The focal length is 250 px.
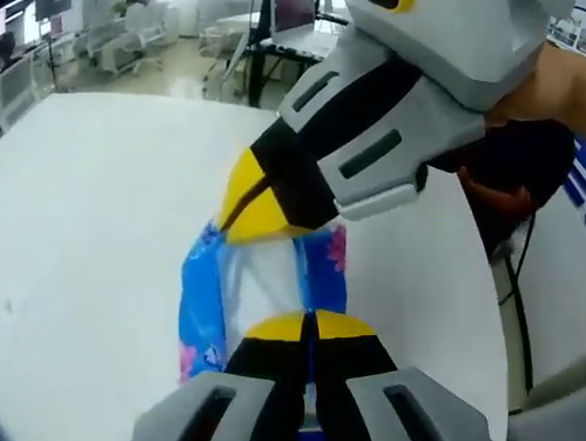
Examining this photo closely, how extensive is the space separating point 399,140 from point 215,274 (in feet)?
0.36

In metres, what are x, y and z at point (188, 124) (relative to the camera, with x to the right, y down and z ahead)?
(-0.180, -0.159, 0.371)

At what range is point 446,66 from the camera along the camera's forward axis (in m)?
0.05

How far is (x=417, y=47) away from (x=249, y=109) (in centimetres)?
41.3

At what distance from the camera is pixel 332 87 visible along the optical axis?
0.10 metres

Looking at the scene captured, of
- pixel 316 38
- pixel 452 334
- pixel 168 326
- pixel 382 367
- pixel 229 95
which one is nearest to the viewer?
pixel 382 367

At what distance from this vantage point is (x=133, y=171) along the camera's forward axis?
289mm

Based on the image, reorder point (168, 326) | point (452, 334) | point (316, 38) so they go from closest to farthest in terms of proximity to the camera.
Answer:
1. point (168, 326)
2. point (452, 334)
3. point (316, 38)

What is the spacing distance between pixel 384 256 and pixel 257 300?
0.593ft

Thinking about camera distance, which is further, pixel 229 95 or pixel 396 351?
pixel 229 95

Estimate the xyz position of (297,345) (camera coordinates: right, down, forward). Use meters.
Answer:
(0.001, 0.044, 0.081)

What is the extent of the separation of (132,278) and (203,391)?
0.671 feet

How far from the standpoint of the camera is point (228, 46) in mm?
1670

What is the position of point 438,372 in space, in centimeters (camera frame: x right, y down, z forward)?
(14.0, 15.6, 18.2)

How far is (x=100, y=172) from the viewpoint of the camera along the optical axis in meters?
0.28

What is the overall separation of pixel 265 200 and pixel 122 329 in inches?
7.53

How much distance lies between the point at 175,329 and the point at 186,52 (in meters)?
4.05

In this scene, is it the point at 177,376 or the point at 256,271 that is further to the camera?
the point at 177,376

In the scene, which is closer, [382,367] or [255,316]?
[382,367]

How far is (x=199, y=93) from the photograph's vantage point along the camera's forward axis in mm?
2042

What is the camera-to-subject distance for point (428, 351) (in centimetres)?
19.7

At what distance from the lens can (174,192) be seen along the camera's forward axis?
0.913 ft

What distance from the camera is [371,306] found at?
226 mm
